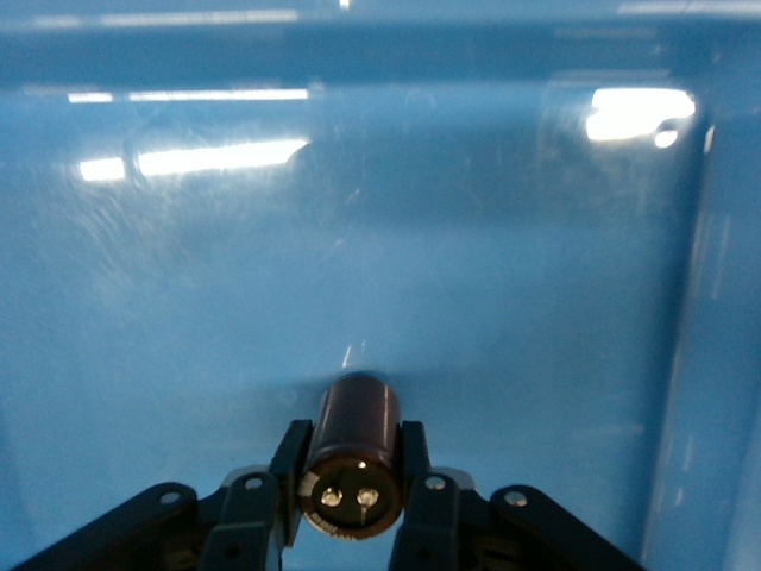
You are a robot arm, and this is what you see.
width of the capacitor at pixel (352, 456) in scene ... 1.0 inches
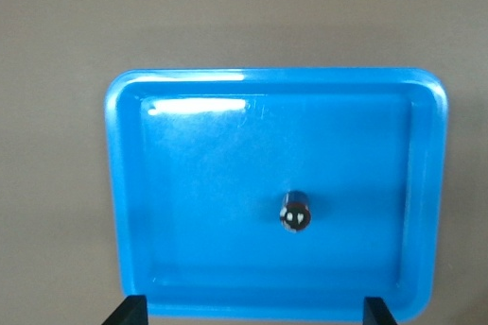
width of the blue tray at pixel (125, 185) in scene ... 13.2 inches
